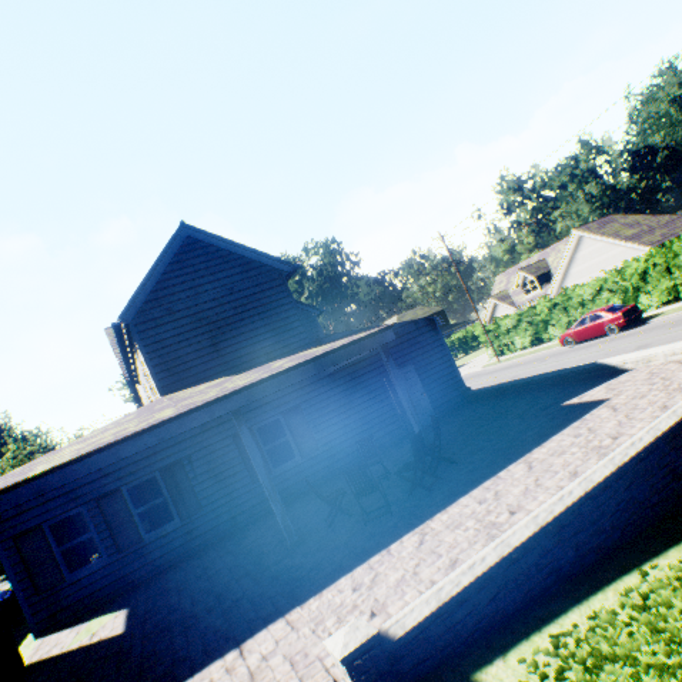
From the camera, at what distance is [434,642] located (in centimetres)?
441

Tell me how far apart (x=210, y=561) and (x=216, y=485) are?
269 cm

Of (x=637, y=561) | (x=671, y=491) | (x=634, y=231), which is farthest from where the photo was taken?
(x=634, y=231)

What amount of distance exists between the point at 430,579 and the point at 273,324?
10.8m

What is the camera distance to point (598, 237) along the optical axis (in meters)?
40.2

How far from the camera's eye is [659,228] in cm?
4009

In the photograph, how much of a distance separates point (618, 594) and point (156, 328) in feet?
42.4

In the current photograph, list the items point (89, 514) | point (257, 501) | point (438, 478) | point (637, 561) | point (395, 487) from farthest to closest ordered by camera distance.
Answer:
point (257, 501) > point (89, 514) > point (395, 487) > point (438, 478) > point (637, 561)

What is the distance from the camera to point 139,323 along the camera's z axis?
45.0ft

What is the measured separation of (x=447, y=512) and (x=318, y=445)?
305 inches

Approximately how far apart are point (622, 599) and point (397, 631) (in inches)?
87.9

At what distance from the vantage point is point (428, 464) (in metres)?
11.0

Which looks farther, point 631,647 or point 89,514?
point 89,514

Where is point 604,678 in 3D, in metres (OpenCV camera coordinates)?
(2.07, 2.66, 3.45)

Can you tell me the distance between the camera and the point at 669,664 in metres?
3.31

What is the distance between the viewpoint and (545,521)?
5.24m

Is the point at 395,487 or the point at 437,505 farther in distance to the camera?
the point at 395,487

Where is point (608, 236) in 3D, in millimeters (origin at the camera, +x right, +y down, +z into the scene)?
(22714, -8767, 39771)

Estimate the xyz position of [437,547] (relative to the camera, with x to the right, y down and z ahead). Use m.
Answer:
(1.39, 2.99, 6.43)

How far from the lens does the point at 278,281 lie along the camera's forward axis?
15.7 m

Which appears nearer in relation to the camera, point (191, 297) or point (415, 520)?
point (415, 520)

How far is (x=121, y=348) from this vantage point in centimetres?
1530

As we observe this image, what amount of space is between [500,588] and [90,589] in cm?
1139
